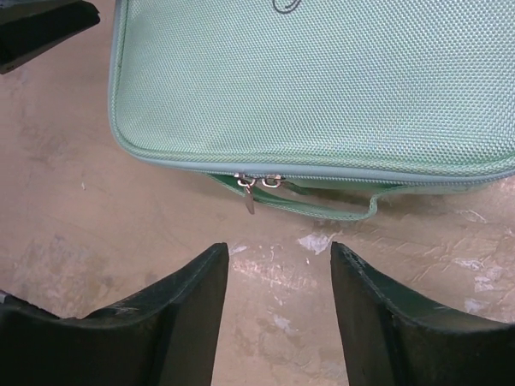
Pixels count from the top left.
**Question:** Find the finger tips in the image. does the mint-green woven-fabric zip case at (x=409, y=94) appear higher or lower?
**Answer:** higher

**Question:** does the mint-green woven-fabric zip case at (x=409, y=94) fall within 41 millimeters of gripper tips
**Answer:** no

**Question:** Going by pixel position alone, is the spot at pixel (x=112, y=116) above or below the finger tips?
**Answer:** above

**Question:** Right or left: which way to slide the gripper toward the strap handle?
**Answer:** right

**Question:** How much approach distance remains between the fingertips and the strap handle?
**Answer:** approx. 76 millimeters

